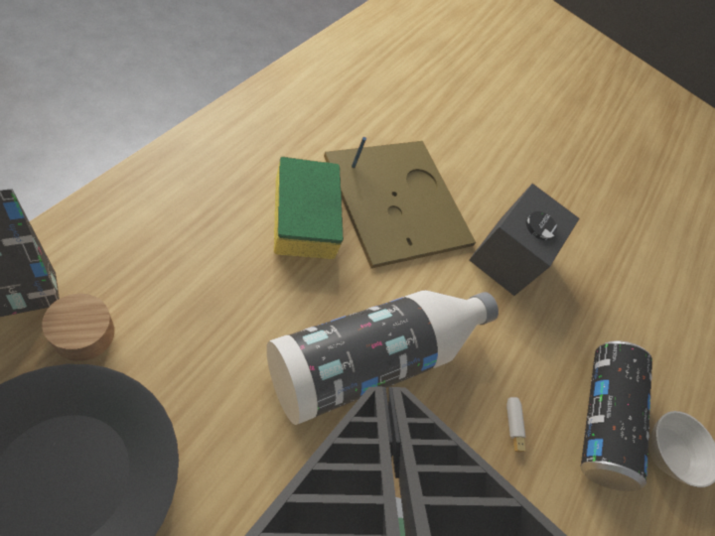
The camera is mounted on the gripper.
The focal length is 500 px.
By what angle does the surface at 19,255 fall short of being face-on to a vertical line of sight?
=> roughly 75 degrees
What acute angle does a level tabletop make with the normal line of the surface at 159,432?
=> roughly 63 degrees
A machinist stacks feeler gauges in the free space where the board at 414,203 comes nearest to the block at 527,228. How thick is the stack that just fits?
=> roughly 0.005 m
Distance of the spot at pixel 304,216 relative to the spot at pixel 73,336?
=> roughly 0.220 m
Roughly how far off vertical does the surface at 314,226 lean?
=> roughly 90 degrees
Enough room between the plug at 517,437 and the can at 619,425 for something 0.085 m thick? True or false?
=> false
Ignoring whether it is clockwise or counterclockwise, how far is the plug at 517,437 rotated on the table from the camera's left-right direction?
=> roughly 88 degrees
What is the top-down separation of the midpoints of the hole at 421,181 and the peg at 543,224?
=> roughly 0.132 m
